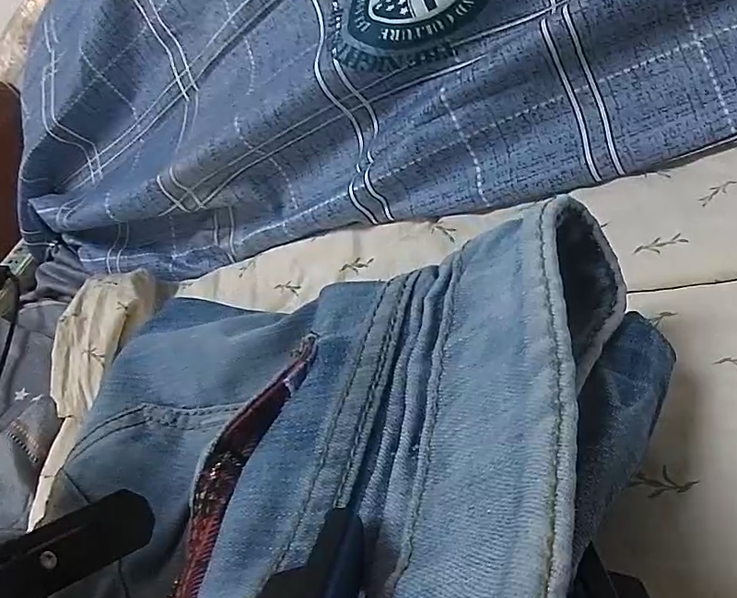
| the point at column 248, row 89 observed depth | 0.42 meters. |
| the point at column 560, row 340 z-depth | 0.12 meters. |
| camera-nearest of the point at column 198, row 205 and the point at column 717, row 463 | The point at column 717, row 463. |
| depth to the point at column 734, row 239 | 0.21 meters. |
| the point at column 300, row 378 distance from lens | 0.17 meters. |
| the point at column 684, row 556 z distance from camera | 0.13 meters. |
